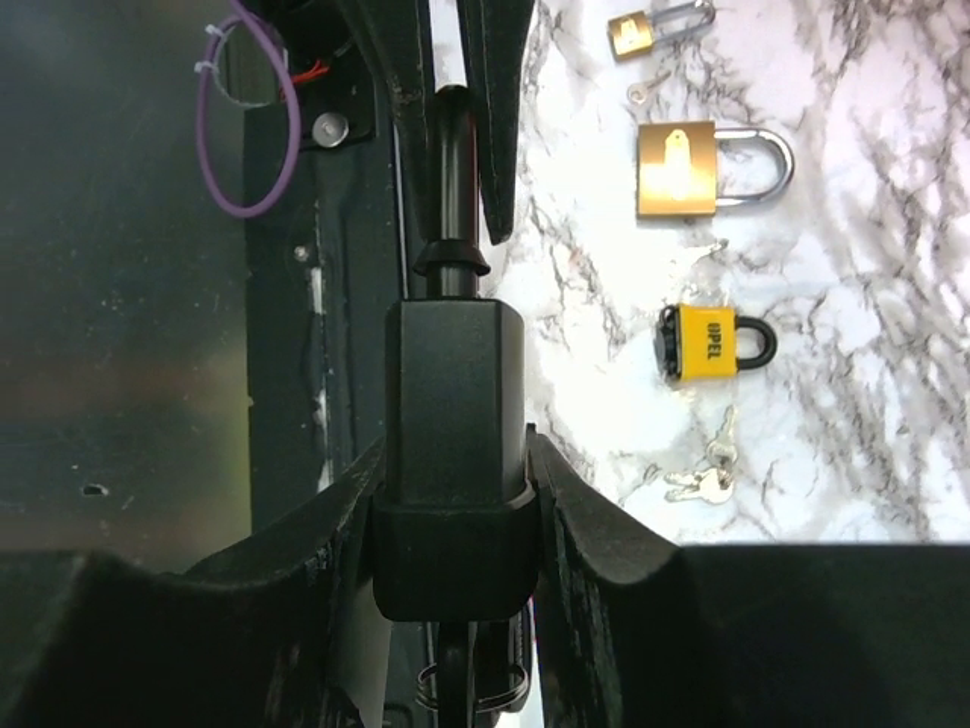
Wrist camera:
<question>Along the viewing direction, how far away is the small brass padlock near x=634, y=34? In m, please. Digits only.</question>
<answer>0.426</answer>
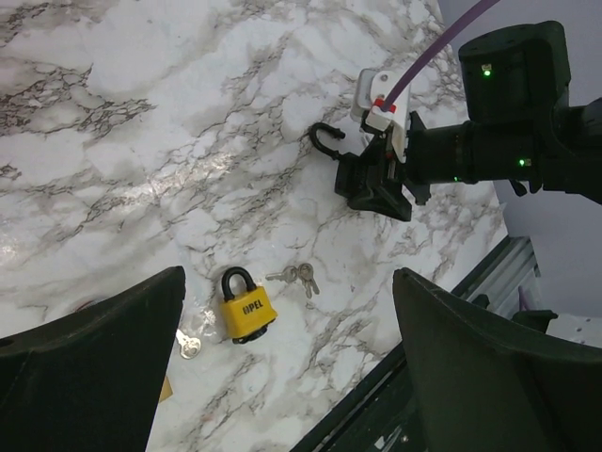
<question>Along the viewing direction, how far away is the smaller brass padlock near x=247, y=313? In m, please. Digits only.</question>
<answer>0.347</answer>
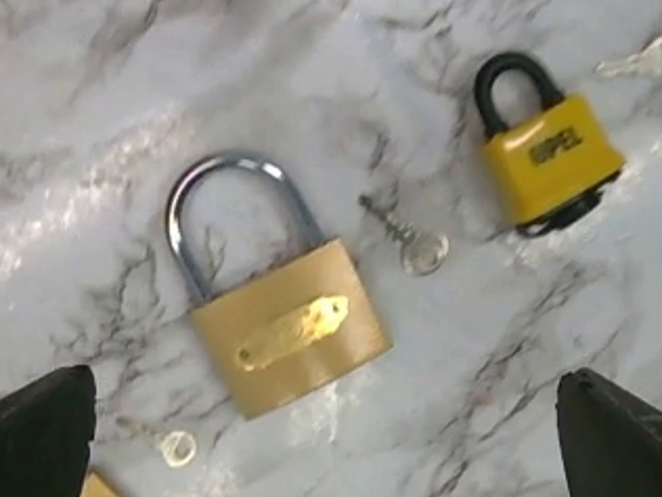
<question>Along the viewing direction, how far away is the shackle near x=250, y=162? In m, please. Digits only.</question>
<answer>0.325</answer>
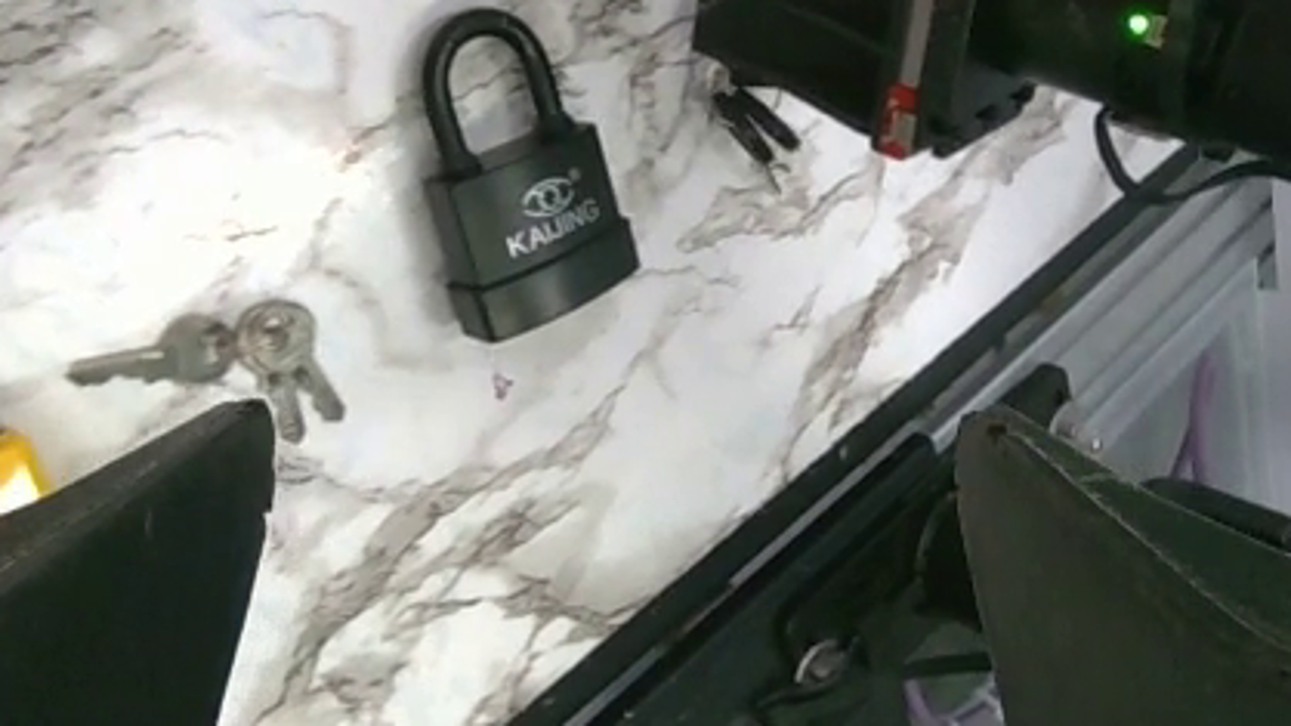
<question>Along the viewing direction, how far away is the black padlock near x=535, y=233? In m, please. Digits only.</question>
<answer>0.340</answer>
